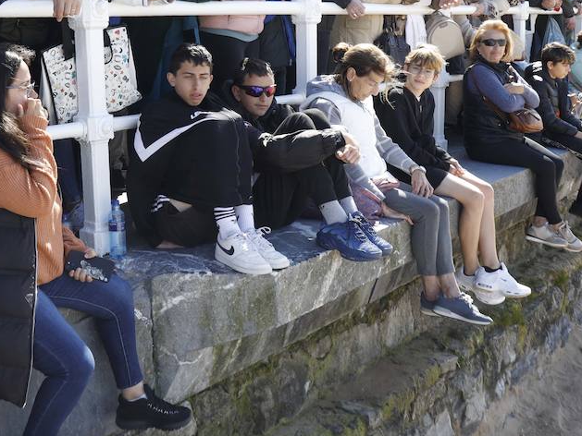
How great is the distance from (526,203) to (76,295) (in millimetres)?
3855

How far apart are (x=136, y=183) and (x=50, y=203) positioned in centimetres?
86

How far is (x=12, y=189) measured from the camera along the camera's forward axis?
2581mm

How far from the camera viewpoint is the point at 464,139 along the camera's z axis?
19.8 feet

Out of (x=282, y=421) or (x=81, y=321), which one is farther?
(x=282, y=421)

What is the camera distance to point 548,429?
551 centimetres

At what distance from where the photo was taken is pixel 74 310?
9.53 ft

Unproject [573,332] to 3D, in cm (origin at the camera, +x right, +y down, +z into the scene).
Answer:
(208, 83, 645)

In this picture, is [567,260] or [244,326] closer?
[244,326]

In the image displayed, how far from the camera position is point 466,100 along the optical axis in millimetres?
6022

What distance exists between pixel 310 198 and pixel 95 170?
4.06 ft

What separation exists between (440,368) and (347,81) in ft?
5.43

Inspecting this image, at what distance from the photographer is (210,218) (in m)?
3.55

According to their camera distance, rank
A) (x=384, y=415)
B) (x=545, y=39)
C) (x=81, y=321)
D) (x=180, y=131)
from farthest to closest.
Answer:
(x=545, y=39) → (x=384, y=415) → (x=180, y=131) → (x=81, y=321)

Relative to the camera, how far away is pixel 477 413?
16.8 ft

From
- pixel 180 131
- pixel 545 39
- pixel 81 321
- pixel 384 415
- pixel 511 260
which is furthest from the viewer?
pixel 545 39

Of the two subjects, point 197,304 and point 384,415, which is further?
point 384,415

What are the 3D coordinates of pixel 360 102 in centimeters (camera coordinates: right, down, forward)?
(38, -64, 458)

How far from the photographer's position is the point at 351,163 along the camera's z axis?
172 inches

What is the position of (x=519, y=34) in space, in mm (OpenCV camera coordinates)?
(1889, -1532, 6927)

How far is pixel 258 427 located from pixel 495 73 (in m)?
3.35

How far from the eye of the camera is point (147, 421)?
303cm

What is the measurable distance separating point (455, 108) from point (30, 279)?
172 inches
